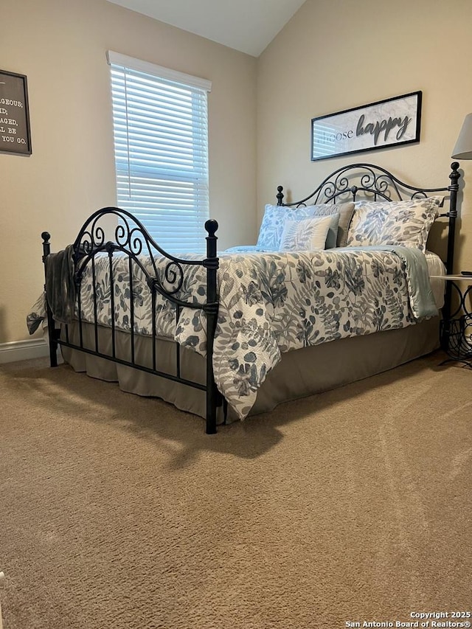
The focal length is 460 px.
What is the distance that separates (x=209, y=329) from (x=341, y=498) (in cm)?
75

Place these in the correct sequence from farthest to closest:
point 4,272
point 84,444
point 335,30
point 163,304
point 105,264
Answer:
1. point 335,30
2. point 4,272
3. point 105,264
4. point 163,304
5. point 84,444

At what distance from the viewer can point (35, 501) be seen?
1354 mm

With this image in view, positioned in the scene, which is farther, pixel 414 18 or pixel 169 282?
pixel 414 18

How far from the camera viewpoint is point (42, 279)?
309 cm

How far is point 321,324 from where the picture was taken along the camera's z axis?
7.09ft

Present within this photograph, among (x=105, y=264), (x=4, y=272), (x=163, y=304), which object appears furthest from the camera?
(x=4, y=272)

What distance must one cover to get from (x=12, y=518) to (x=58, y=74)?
281cm

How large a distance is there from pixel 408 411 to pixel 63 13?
3201 millimetres

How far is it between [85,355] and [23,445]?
3.26ft

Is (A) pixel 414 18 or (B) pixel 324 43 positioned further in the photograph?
(B) pixel 324 43

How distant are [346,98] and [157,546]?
351 cm

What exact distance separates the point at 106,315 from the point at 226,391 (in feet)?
3.25

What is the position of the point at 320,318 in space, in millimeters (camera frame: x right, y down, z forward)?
(398, 21, 2158)

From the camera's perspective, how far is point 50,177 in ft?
9.96

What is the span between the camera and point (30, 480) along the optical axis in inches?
58.1

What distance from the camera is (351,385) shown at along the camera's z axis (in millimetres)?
2436

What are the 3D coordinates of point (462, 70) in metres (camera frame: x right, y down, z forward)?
(1.45, -1.57, 2.94)

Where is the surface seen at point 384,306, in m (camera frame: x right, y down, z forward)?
(0.81, -0.04, 2.50)

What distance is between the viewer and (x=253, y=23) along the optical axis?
382 centimetres

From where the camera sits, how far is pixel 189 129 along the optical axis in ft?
12.4

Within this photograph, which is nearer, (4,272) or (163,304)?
(163,304)

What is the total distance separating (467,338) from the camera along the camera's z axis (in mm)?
3100
